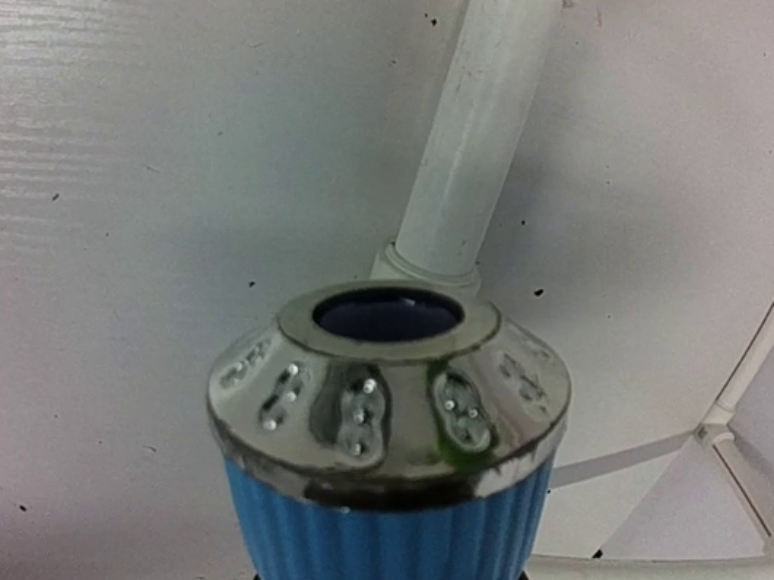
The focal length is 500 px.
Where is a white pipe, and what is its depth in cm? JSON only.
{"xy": [507, 29], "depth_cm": 12.1}
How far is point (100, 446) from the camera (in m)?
0.163
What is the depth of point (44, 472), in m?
0.158
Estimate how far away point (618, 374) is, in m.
0.277
